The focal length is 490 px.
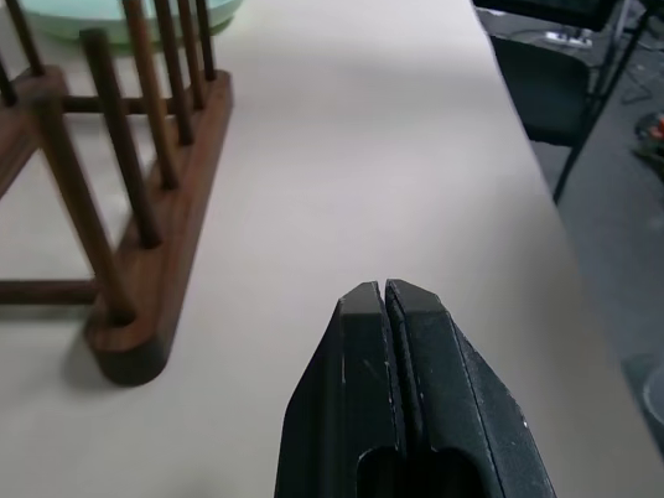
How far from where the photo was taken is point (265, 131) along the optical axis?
0.934ft

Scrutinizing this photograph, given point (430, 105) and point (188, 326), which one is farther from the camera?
point (430, 105)

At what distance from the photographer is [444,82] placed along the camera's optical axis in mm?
354

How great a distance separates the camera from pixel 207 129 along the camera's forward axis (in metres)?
0.250

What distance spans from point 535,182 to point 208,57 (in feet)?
0.653

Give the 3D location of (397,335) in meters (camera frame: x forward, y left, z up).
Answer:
(0.076, -0.010, -0.013)

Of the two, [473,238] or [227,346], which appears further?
[473,238]

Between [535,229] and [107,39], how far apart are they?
19.5 cm

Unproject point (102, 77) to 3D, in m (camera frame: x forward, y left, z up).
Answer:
(0.141, 0.066, 0.049)

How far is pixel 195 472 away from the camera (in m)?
0.140

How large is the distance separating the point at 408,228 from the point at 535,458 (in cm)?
17.2

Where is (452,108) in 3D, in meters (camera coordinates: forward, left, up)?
(0.324, -0.080, 0.093)

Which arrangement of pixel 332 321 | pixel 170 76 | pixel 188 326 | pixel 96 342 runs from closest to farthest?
pixel 332 321 → pixel 96 342 → pixel 188 326 → pixel 170 76

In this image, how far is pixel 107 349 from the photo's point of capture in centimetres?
14.9

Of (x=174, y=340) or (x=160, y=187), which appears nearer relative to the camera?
(x=174, y=340)

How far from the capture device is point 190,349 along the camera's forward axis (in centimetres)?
17.2

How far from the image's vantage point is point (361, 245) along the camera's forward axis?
0.713 feet

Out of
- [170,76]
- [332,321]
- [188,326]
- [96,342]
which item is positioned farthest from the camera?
[170,76]

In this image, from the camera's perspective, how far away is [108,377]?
15.9 centimetres

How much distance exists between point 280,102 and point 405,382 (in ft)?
0.894

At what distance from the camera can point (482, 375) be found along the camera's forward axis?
0.069 meters

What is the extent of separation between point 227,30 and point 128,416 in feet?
1.092

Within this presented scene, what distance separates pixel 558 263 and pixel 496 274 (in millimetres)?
32
